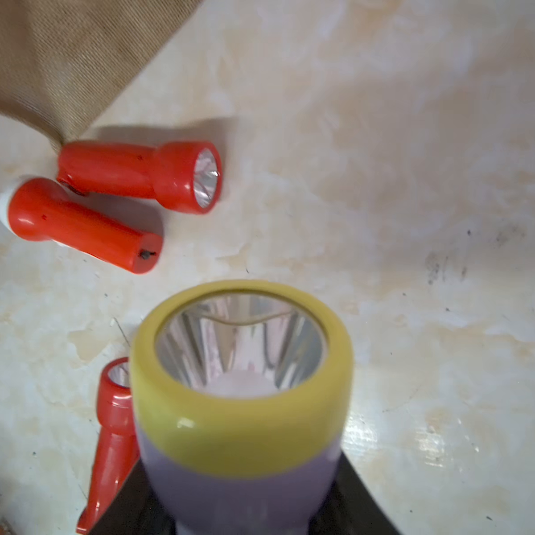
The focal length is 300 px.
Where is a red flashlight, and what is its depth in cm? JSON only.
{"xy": [171, 173], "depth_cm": 18.7}
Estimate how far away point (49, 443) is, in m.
0.268
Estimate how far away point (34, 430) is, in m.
0.273
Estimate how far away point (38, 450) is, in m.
0.272
